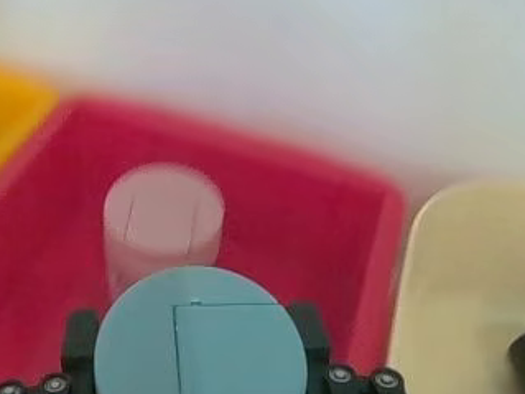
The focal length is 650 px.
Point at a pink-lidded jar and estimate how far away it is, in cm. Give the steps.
Position in the image: (162, 221)
Edges: (103, 234), (224, 223)
Span in pixels = √((224 - 103)² + (234 - 223)²) = 121 px
Real span ≈ 5.0 cm
Distance from the camera = focal length · real span / span in pixels = 650 · 5.0 / 121 = 26.9 cm
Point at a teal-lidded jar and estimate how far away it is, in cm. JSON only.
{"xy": [198, 358], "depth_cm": 14.8}
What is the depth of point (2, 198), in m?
0.294
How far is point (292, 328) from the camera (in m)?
0.153
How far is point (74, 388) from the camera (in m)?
0.149
